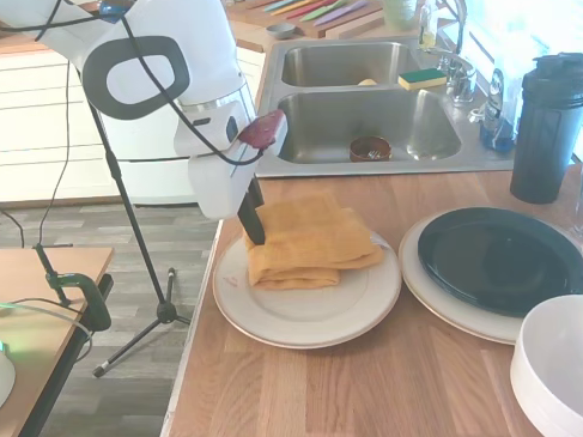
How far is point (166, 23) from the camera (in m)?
0.49
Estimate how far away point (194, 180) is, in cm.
52.1
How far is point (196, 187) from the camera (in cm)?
52.3
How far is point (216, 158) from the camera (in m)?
0.51
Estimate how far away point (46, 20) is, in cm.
54.3
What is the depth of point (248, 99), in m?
0.56
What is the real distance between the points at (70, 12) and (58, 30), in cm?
2.5
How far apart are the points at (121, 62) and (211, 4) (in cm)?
11.5
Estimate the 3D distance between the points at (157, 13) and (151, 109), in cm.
9.9
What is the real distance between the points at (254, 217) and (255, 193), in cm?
3.3
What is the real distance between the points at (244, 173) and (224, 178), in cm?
7.5
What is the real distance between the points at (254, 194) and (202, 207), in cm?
11.9
